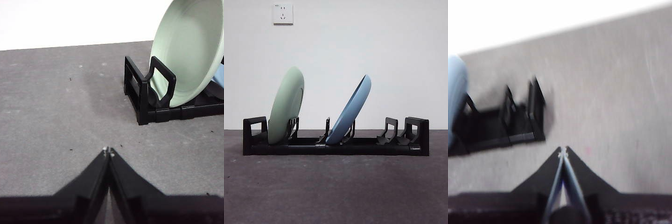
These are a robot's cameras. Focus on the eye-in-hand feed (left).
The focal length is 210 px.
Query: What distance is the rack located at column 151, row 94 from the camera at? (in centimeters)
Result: 38cm
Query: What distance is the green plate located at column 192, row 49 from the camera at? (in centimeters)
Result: 36cm
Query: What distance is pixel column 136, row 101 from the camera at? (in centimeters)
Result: 37cm
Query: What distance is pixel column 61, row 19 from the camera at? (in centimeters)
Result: 67cm
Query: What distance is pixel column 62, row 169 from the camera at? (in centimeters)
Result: 27cm
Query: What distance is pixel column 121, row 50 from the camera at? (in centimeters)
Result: 66cm
